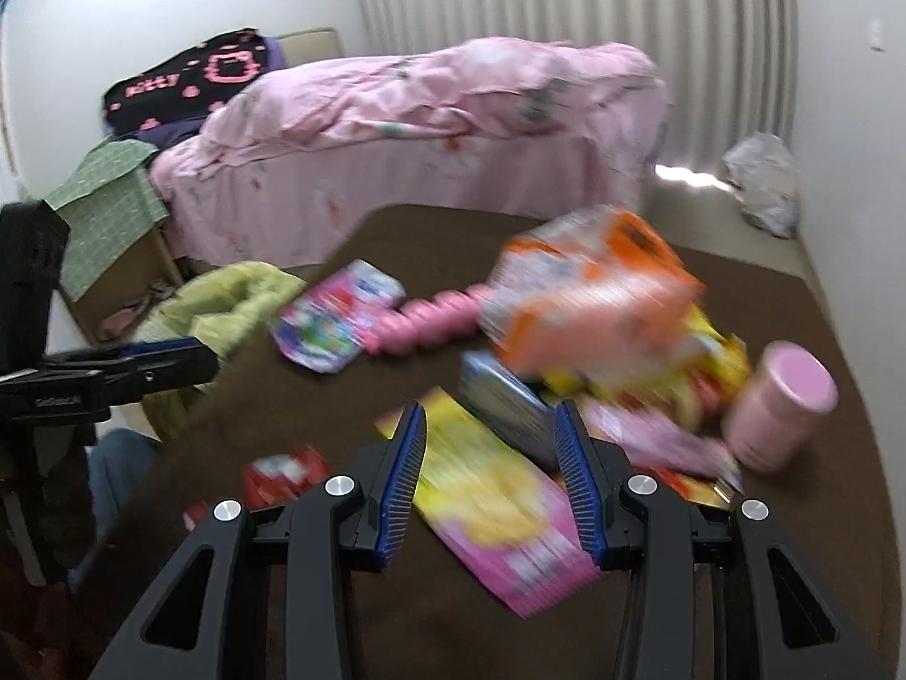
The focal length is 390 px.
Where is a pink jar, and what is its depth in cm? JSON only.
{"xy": [790, 393], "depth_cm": 16.1}
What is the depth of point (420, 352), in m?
0.277
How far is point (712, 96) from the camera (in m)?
1.567
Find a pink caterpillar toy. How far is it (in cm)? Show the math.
Location: (424, 322)
Edges: (421, 299), (434, 346)
Size in the image = √((434 − 421)² + (346 − 299)²) = 49 px
True size ≈ 3.5 cm
Depth = focal length × true size / size in the image = 390 × 3.5 / 49 = 27.9 cm
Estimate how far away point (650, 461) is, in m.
0.174
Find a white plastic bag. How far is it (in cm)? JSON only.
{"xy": [762, 169], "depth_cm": 127.7}
